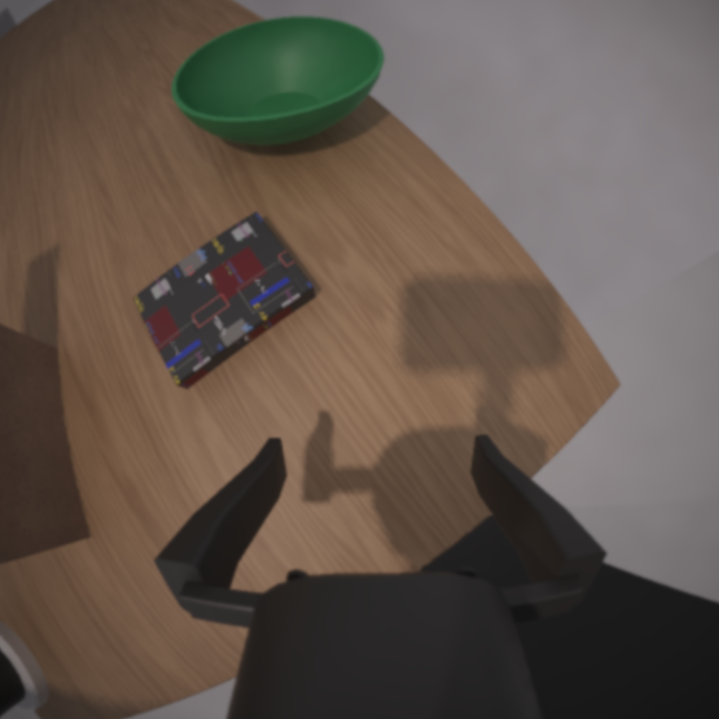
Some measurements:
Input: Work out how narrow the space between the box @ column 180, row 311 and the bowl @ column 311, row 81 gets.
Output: Approx. 50 mm.
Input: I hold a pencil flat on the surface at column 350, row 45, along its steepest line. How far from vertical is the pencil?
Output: Approx. 22°.
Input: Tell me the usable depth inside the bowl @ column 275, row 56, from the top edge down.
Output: Approx. 61 mm.
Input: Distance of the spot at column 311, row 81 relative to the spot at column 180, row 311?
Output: Approx. 234 mm.
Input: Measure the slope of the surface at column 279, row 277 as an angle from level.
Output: Approx. 0°.
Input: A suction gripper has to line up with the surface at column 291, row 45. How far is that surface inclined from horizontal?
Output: Approx. 59°.
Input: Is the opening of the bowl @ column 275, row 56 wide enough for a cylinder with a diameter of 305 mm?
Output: No.
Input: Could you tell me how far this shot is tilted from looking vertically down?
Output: Approx. 13°.
